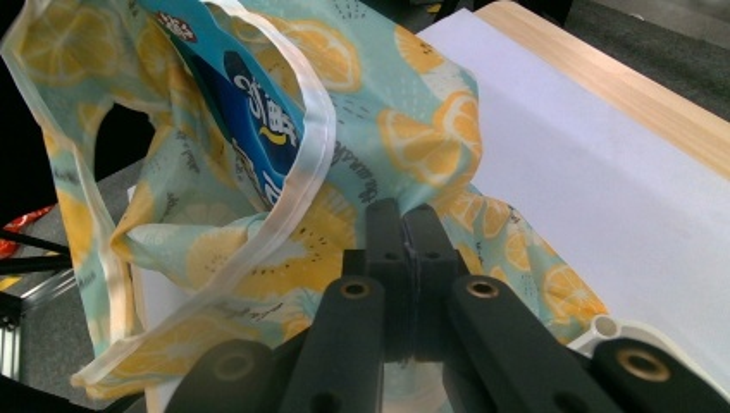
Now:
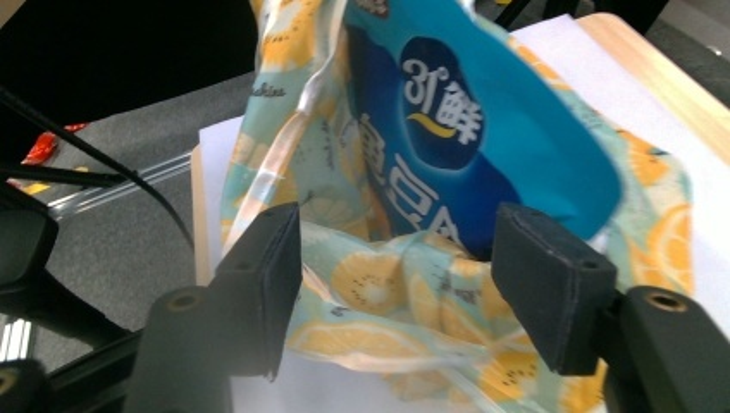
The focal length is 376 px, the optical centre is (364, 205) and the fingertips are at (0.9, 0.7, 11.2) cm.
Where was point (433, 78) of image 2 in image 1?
[255, 89]
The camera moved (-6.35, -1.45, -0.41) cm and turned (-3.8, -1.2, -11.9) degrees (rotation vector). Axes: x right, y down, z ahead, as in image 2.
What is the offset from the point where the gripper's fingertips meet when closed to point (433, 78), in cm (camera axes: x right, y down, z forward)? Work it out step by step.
Same point in image 1: (255, 89)
Lens distortion: small
With the camera's turn undone = (255, 89) rotated by (3.8, 1.2, 11.9) degrees = (290, 42)
Parallax in x = 290 - 433 = -143 px
Pixels from centre = 290 - 364 = -74 px
Depth = (focal length * move right - pixels from centre * move ahead) / parallax = (376 * (-6.35) - (-74) * (-0.41)) / (-143) = (-2387.6 - 30.34) / (-143) = -2417.94 / (-143) = 16.9 cm
Right of the camera = (x - centre x) * depth / focal length = (433 - 364) * 16.9 / 376 = 3.1 cm
Down from the camera = (y - centre y) * depth / focal length = (78 - 205) * 16.9 / 376 = -5.7 cm
From the fingertips = (right, down, depth) - fingertips = (3.1, -5.7, 16.9) - (0.9, 0.7, 11.2) = (2.2, -6.4, 5.7) cm
Between the fingers? no
